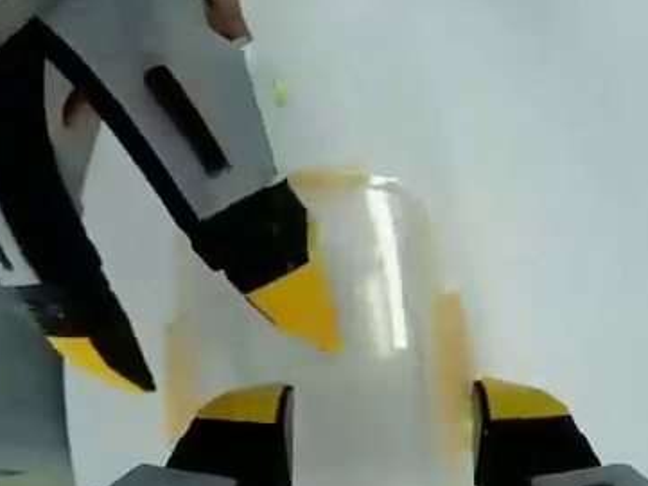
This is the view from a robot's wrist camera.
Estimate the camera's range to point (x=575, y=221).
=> 19.9 centimeters.
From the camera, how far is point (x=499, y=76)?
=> 24.3 centimeters.
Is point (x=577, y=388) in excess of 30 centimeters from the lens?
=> No.
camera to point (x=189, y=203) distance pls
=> 7.3 centimeters.
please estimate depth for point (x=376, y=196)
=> 23.1 centimeters.
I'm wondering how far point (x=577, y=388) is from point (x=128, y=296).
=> 29.3 centimeters.
